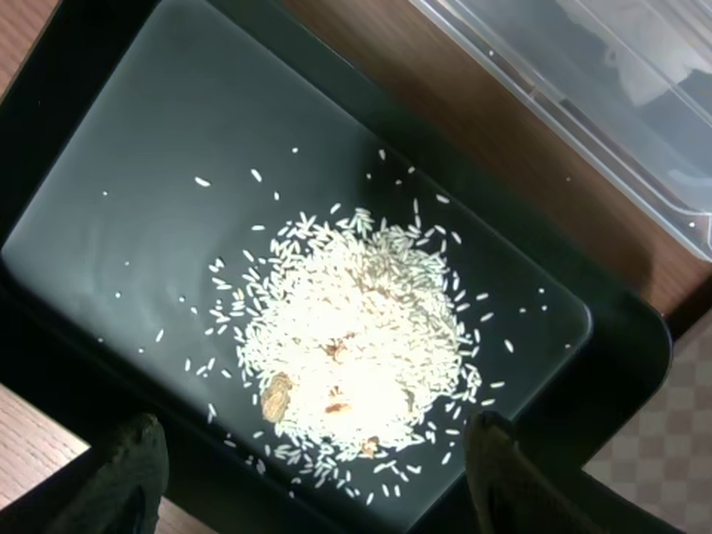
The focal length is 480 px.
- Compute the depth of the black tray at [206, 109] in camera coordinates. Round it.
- roughly 21 centimetres
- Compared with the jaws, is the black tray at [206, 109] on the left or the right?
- left
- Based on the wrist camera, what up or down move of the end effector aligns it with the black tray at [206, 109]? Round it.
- 4 centimetres up
